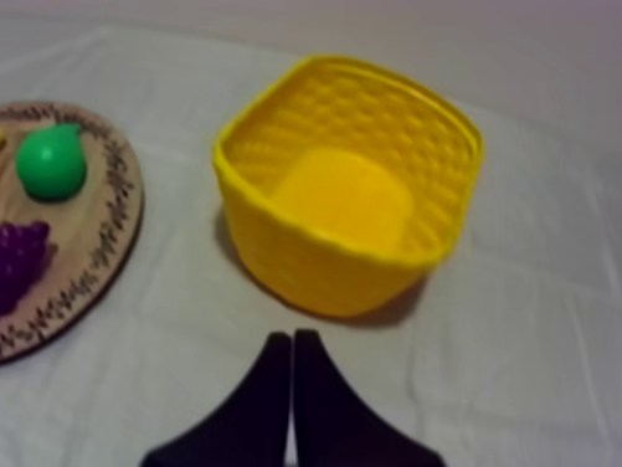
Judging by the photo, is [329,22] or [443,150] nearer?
[443,150]

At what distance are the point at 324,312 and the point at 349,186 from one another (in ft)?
0.49

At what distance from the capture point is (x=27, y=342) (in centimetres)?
30.2

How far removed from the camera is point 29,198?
0.39 metres

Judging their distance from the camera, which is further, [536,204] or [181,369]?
[536,204]

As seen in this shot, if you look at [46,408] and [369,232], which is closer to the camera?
[46,408]

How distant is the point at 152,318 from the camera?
0.35m

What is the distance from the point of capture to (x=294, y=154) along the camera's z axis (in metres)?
0.47

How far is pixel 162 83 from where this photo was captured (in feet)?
1.71

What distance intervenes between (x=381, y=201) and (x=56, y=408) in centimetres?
34.3

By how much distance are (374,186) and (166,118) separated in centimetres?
22.8

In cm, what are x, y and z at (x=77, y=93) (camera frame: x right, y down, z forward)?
(-26.6, -15.9, 48.8)

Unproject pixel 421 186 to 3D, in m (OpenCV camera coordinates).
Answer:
(0.109, -0.046, 0.466)

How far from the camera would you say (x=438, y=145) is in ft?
1.46

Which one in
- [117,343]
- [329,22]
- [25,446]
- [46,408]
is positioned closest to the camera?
[25,446]

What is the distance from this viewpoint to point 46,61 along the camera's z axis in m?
0.52

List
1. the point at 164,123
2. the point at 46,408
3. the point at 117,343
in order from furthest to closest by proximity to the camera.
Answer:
the point at 164,123 → the point at 117,343 → the point at 46,408

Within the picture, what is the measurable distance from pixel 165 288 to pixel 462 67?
48.0cm

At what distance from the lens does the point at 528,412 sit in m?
0.36

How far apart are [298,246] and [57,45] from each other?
0.48 metres

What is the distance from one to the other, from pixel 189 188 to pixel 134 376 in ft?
0.61

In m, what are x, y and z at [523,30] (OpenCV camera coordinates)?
(0.280, -0.268, 0.552)

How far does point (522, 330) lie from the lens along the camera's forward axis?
16.03 inches
